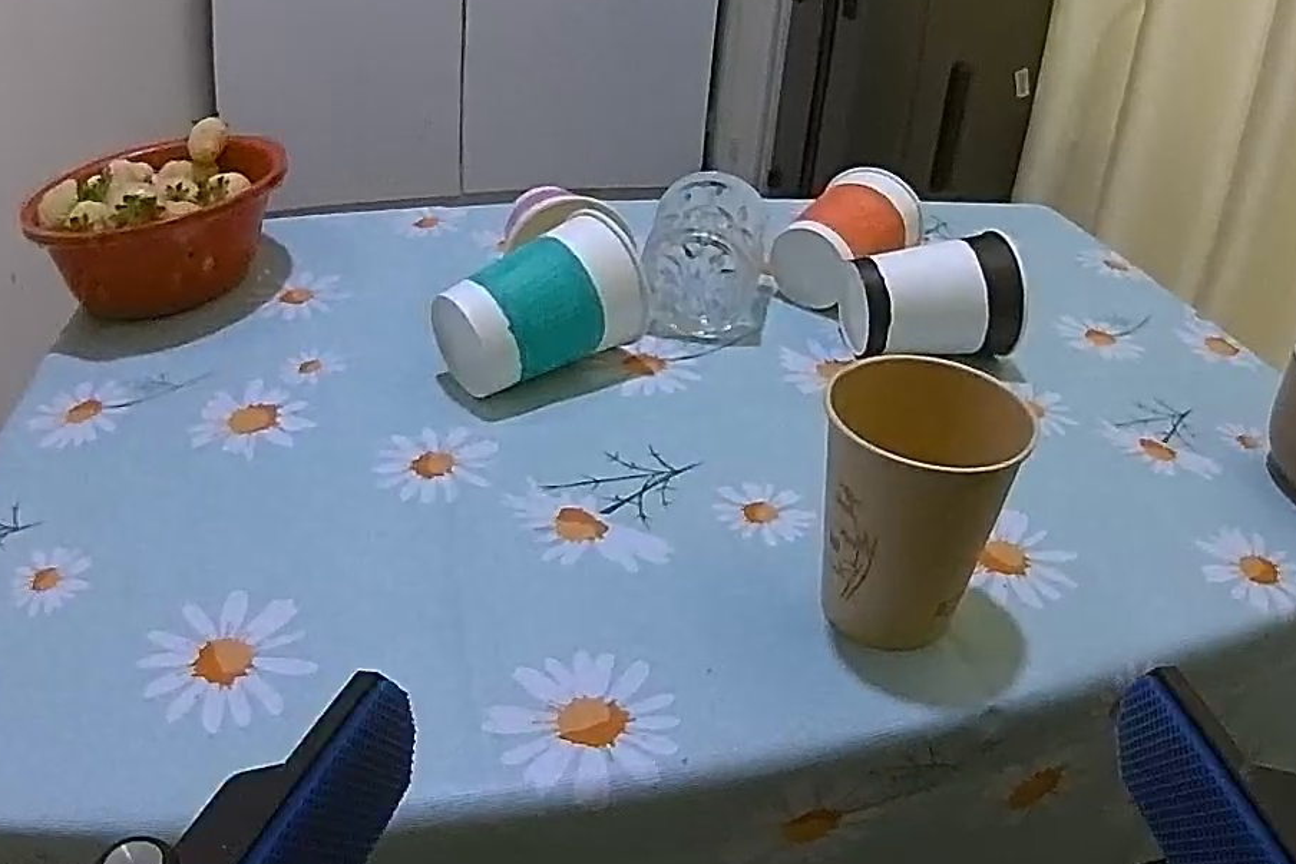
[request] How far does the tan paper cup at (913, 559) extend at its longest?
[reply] 0.102 m
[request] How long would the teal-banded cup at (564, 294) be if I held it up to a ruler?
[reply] 0.105 m
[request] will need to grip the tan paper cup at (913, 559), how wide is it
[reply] 0.057 m
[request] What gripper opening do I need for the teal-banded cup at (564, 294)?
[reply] 0.062 m
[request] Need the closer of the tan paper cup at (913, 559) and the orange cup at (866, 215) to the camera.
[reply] The tan paper cup
